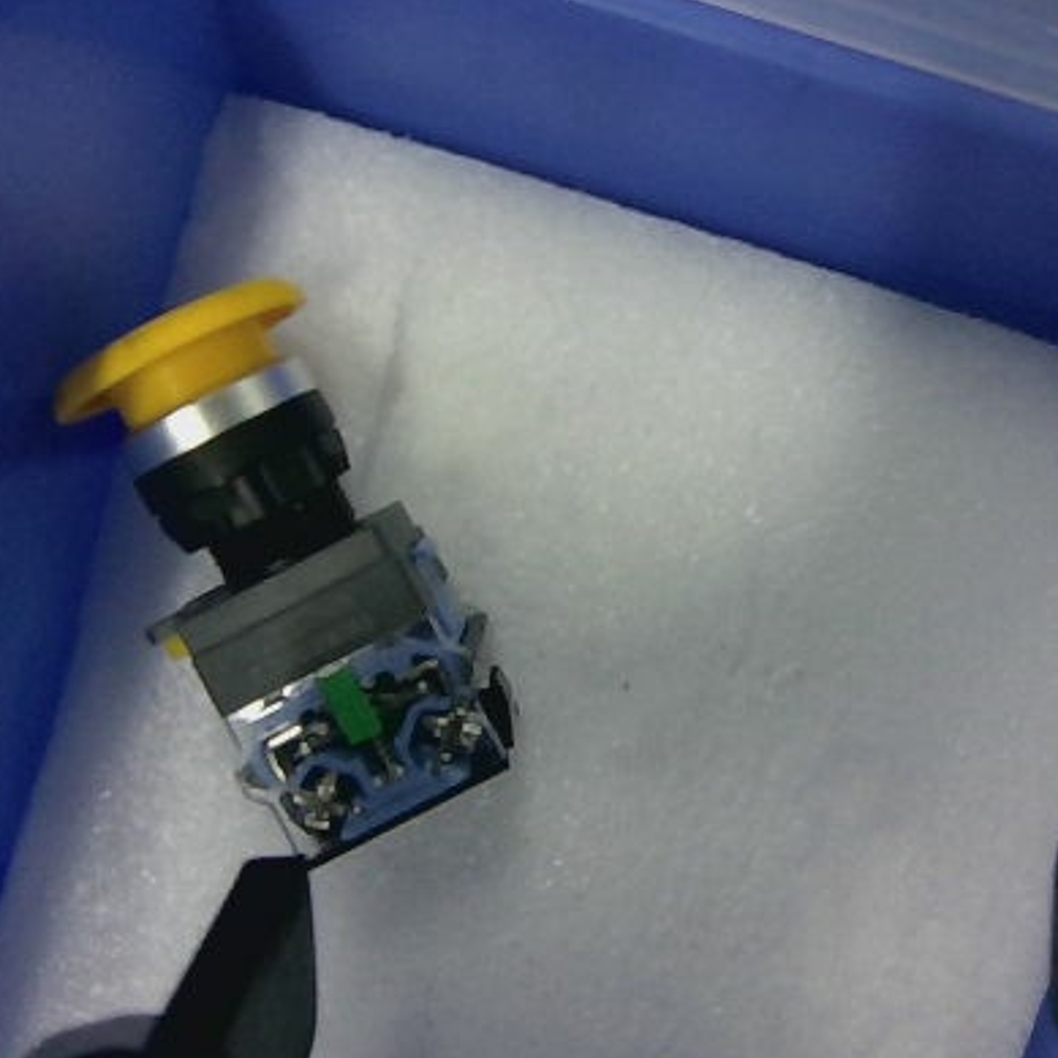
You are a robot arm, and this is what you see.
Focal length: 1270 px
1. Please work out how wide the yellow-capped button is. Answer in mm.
13 mm
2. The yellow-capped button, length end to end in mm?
42 mm
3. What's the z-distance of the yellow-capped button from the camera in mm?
187 mm
